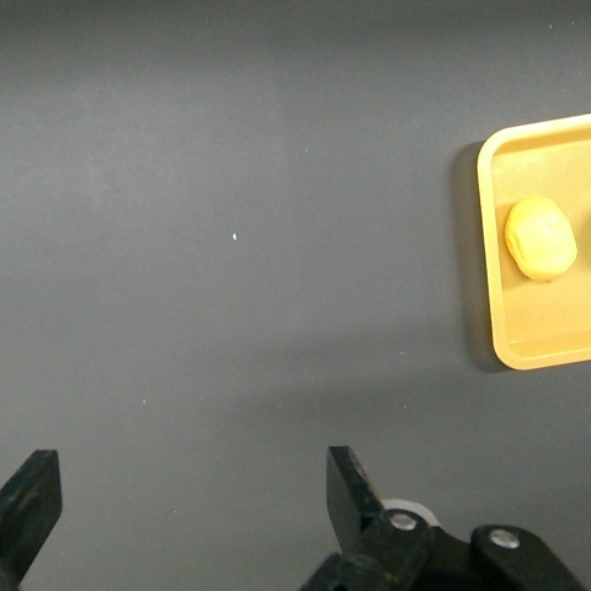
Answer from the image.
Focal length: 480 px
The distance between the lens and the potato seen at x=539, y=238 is 47.2cm.
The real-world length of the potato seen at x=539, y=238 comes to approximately 8.5cm.
